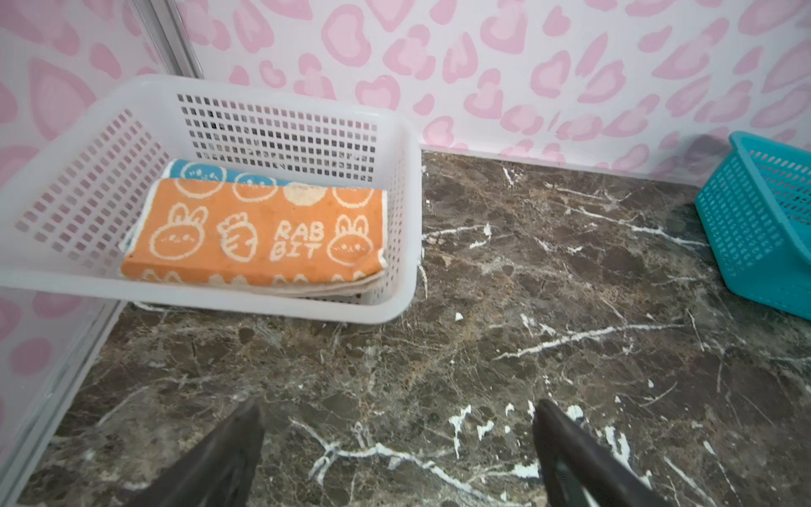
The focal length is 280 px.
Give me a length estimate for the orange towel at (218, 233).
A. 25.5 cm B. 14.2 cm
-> A.
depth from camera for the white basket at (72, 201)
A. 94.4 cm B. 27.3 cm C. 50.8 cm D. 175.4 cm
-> B.
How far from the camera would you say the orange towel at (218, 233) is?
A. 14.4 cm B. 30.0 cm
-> B.
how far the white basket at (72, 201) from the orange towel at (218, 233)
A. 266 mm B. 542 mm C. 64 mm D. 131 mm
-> D.
